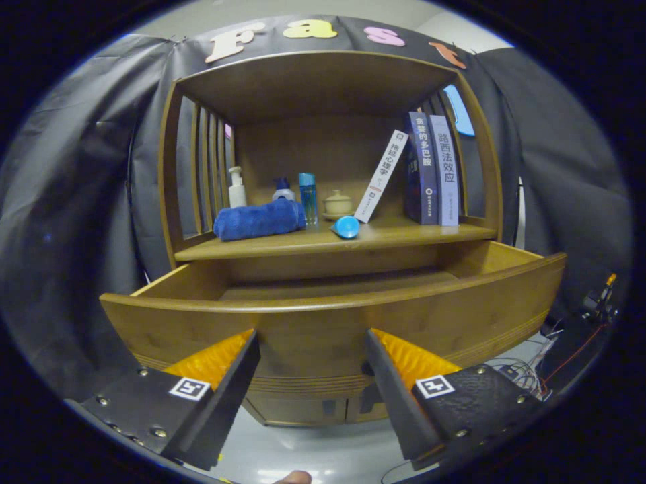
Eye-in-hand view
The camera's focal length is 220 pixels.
- Find the distance between the blue bottle at pixel <308, 197> and the countertop at pixel <418, 235>. [inches]
- 13 inches
- If you measured straight from the rolled blue towel at pixel <258, 219> to pixel <473, 201> with a ruler, what would you get in inches?
- 30 inches
- Between the countertop at pixel <418, 235> and the white pump bottle at pixel <236, 187>, how much farther out is the latter in inches?
- 9 inches
- What's the distance to the rolled blue towel at pixel <258, 219> from the camera position in inches?
- 15 inches
